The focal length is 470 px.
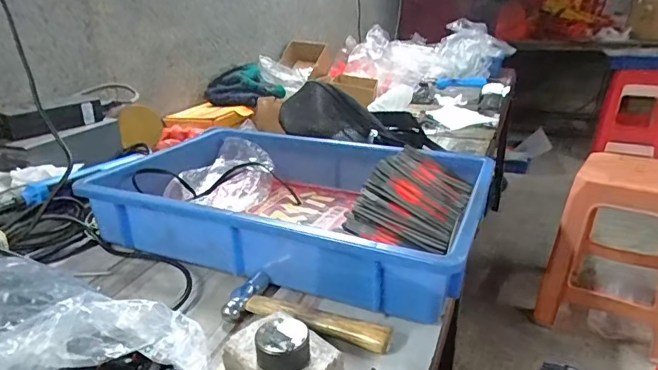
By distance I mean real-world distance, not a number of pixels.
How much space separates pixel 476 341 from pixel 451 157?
2.926ft

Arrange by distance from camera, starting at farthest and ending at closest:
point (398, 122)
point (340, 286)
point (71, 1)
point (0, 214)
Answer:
point (398, 122), point (71, 1), point (0, 214), point (340, 286)

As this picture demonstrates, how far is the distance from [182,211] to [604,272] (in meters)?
1.623

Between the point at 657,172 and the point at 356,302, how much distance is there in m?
1.221

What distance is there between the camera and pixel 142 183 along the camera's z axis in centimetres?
58.6

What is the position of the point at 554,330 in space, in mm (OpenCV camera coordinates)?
(676, 436, 1406)

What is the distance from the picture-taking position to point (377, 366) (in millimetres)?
371

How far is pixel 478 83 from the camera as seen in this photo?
1596mm

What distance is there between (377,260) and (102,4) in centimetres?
66.9

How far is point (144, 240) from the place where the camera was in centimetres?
52.4

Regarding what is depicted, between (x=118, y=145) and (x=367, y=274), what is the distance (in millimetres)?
504

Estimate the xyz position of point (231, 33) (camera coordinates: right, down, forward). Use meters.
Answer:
(-0.237, -0.371, 1.144)

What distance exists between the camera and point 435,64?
5.025ft

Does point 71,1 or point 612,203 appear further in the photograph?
point 612,203

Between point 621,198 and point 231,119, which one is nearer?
point 231,119

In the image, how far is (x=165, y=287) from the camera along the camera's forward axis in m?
0.474

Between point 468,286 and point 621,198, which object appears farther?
point 468,286

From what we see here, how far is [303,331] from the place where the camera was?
336 mm

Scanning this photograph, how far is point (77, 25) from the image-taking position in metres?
0.741

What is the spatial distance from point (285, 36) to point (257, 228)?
1.080m

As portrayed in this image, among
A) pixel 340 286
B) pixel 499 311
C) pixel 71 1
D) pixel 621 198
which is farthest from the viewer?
pixel 499 311

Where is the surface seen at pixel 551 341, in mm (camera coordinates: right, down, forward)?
(647, 457, 1365)

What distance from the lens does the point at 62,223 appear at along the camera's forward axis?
559 millimetres
